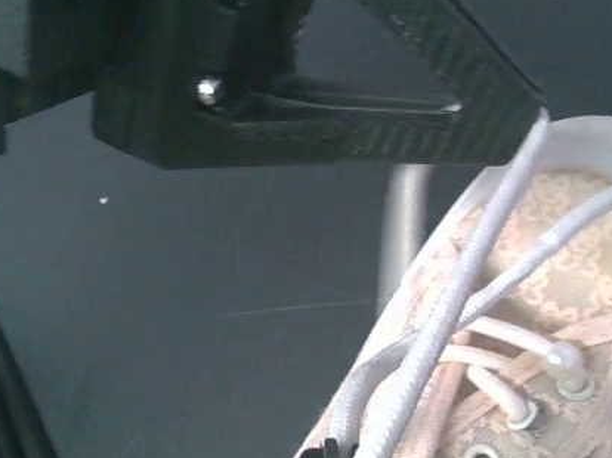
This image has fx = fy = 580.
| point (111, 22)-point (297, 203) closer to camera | point (111, 22) |
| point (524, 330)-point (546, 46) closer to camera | point (524, 330) |
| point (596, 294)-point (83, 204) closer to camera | point (596, 294) |
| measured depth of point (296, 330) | 26cm |
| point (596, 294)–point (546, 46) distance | 16cm |
